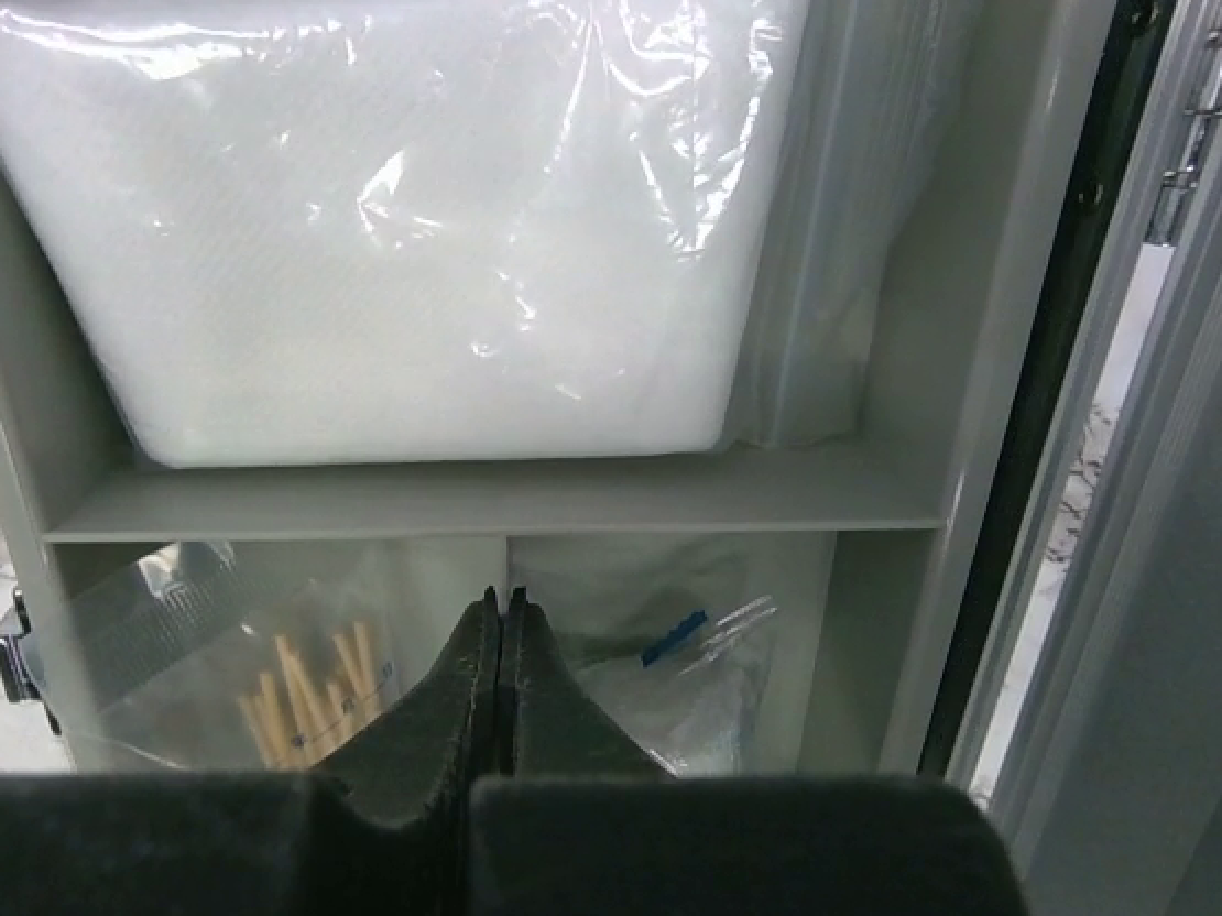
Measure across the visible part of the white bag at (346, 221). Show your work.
Real size ≈ 10.0 cm
Edge pixels: (29, 221), (765, 221)
Apparent size = 765 - 29 = 736 px
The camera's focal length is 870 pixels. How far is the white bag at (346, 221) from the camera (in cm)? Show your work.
Depth = focal length × real size / apparent size = 870 × 10.0 / 736 = 11.8 cm
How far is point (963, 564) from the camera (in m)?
0.132
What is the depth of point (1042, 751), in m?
0.145
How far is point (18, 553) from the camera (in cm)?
12.6
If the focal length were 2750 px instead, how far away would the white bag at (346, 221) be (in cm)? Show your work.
Depth = focal length × real size / apparent size = 2750 × 10.0 / 736 = 37.4 cm
